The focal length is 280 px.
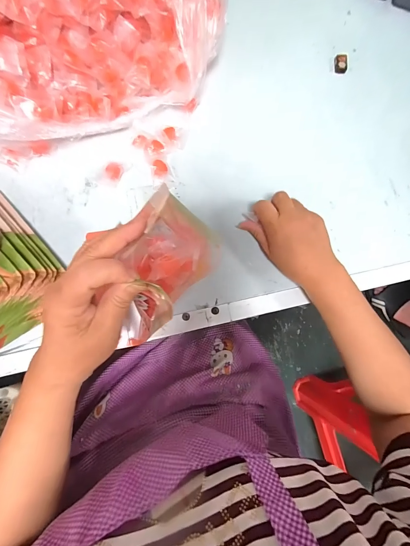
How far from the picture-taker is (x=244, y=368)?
420mm

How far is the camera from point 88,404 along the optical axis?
1.357 ft

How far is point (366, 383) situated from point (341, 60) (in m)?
0.468

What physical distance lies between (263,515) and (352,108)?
0.508 m

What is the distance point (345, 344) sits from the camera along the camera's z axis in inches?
13.14

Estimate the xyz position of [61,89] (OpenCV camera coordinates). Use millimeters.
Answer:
(-182, -232, 348)

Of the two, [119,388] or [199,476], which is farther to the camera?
[119,388]

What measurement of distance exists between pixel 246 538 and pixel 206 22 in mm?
494

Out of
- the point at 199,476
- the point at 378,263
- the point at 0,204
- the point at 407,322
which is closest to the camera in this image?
the point at 199,476

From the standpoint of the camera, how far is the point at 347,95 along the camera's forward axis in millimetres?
422

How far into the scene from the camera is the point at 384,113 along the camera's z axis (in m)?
0.418

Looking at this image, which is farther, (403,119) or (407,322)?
(407,322)

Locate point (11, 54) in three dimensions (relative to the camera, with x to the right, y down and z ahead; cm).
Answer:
(-21.9, -24.8, 31.3)

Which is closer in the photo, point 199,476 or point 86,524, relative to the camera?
point 86,524

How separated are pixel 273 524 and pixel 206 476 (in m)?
0.060

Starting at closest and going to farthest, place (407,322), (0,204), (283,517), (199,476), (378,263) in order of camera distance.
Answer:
(283,517) → (199,476) → (0,204) → (378,263) → (407,322)

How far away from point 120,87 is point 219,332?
0.375 metres

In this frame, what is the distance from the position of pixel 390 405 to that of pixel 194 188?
14.12 inches

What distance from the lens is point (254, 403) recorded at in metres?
0.378

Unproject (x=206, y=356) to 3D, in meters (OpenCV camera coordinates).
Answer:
(0.002, 0.126, 0.417)

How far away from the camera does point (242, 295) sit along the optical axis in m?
0.372

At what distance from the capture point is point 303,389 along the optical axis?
96.5 cm

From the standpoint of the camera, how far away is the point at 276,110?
1.332 ft
